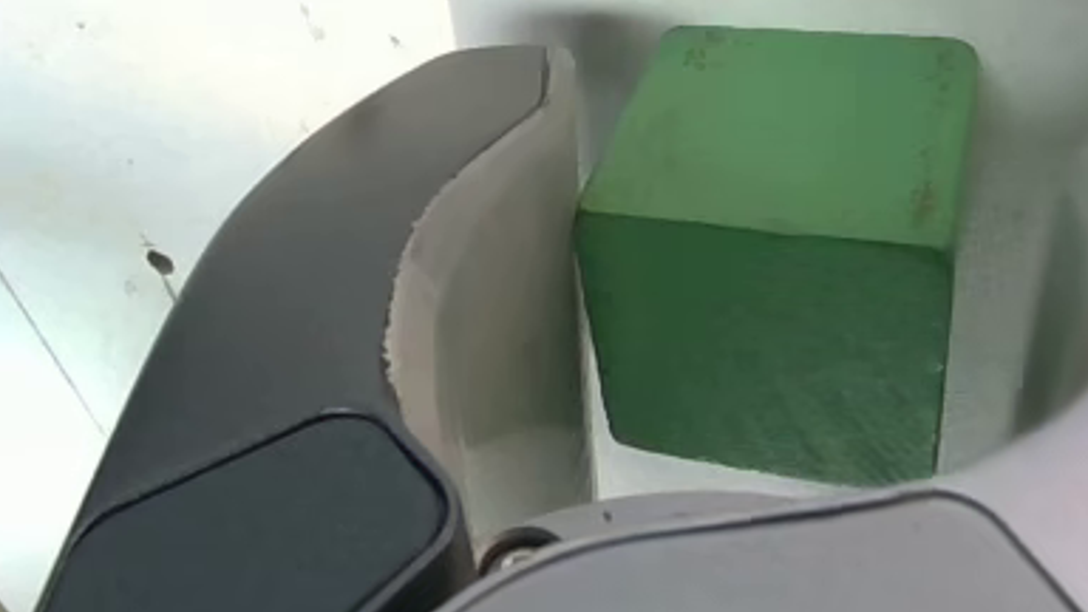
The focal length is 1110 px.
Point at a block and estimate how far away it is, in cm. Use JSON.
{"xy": [769, 216], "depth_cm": 11.5}
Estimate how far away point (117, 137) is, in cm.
20.5
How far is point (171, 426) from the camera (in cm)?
7.6
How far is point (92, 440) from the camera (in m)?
0.286
